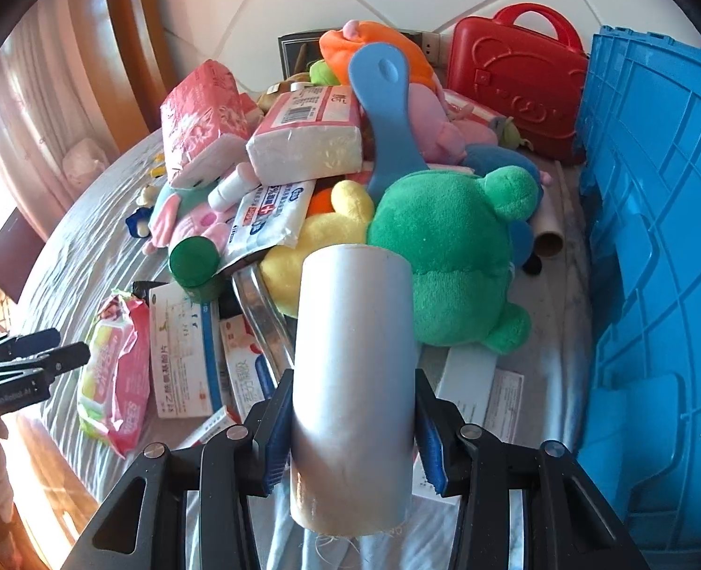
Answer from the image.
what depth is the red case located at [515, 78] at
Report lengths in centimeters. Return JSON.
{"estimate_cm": 32.0}
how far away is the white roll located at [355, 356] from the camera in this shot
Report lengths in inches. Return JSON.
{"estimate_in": 3.4}
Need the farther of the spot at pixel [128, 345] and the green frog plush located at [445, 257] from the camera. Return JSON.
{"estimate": "spot at pixel [128, 345]"}
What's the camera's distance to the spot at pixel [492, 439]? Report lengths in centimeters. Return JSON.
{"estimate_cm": 6.8}
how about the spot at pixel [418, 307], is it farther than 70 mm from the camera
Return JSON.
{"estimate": true}
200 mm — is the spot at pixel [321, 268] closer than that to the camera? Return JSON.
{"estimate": true}
